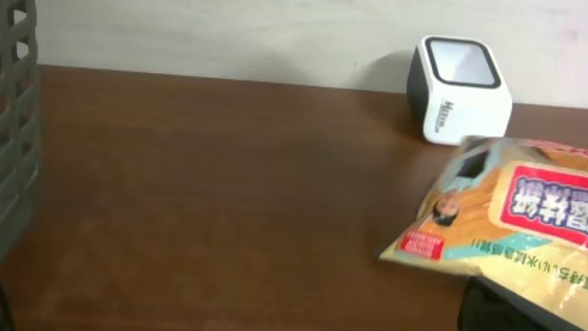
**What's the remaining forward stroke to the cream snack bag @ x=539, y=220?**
~163mm.

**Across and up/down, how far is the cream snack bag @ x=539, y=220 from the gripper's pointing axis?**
Right 188mm, then down 96mm.

